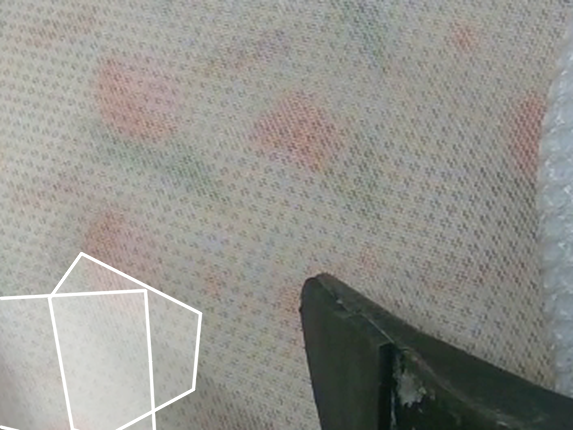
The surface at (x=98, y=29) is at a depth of 18.8 centimeters.
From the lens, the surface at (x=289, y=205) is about 17.3 centimeters away.
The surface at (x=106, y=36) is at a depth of 18.7 centimeters.
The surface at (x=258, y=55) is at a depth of 17.8 centimeters.
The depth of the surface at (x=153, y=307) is 17.6 centimeters.
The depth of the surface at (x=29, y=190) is 18.6 centimeters.
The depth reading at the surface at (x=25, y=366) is 18.1 centimeters.
